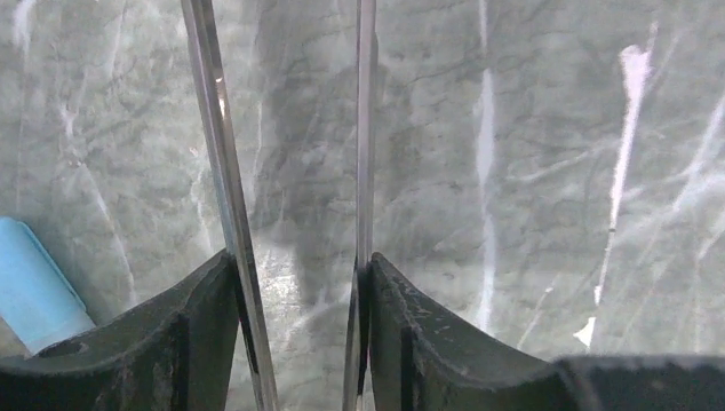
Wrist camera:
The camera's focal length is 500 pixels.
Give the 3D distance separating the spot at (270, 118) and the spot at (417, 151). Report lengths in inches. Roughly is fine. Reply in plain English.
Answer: The segment joining the spot at (270, 118) and the spot at (417, 151) has a length of 2 inches.
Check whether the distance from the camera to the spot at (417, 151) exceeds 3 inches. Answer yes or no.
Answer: Yes
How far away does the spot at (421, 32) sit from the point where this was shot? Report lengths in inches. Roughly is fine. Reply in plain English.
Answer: The spot at (421, 32) is at a depth of 5 inches.
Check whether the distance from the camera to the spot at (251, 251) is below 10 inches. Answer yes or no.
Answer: Yes
